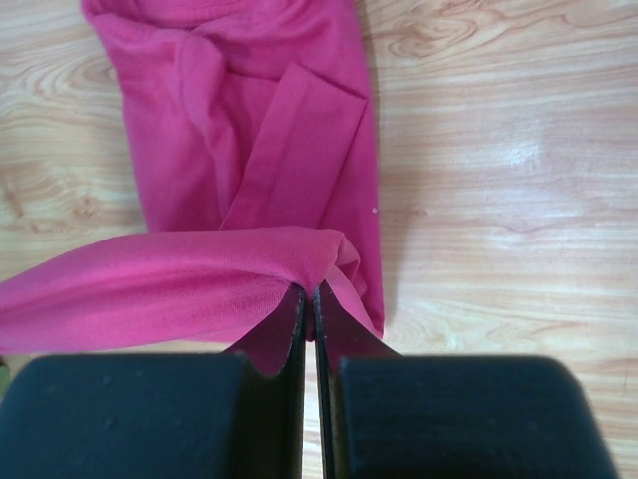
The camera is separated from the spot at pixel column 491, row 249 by 23.6 centimetres.
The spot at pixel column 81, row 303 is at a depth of 17.8 centimetres.
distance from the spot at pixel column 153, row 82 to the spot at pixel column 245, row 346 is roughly 23.5 centimetres
